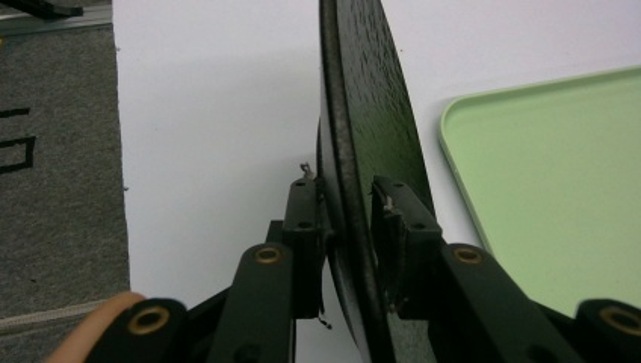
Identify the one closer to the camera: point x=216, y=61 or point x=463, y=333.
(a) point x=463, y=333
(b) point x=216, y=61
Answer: (a) point x=463, y=333
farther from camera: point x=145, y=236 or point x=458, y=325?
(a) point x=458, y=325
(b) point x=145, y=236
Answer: (b) point x=145, y=236
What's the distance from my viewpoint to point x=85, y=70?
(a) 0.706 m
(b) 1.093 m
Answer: (b) 1.093 m
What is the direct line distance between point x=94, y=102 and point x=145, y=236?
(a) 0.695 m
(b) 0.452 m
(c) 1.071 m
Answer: (c) 1.071 m
